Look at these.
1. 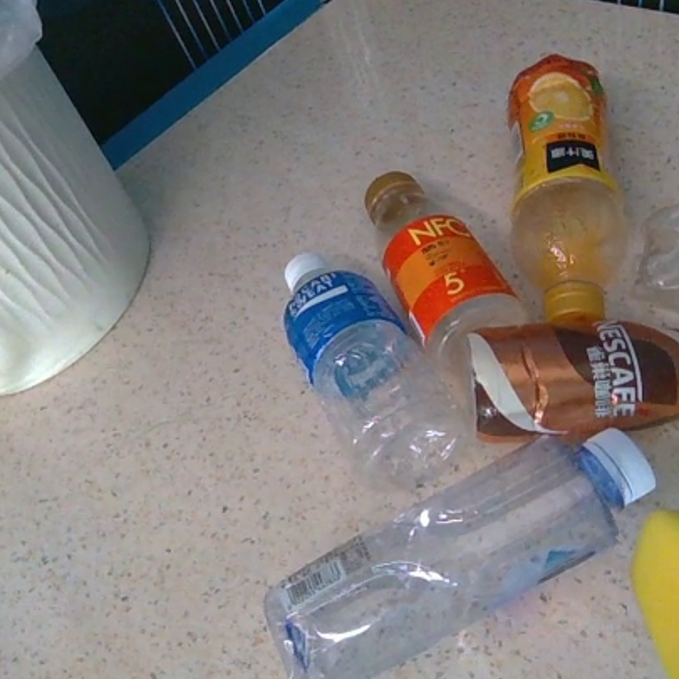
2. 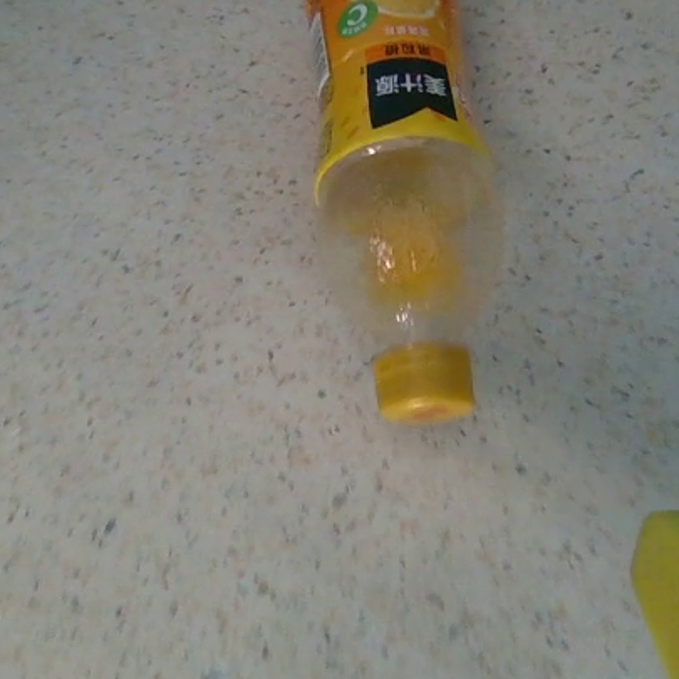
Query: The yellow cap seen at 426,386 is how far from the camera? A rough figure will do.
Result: 19 centimeters
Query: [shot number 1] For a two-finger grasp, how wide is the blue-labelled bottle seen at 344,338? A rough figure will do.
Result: 6 centimeters
